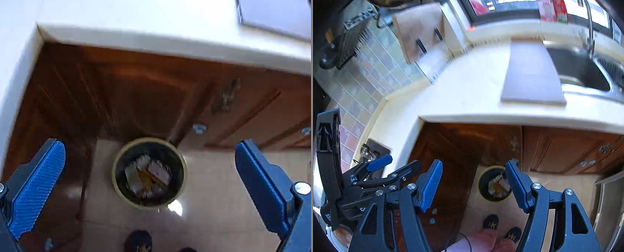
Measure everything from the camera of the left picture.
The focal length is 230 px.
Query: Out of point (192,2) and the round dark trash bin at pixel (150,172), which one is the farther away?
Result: round dark trash bin at pixel (150,172)
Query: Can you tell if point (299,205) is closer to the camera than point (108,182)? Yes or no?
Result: yes
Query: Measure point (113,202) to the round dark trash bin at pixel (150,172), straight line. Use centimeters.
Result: 20.7
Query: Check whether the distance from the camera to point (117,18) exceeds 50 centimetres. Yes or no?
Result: no
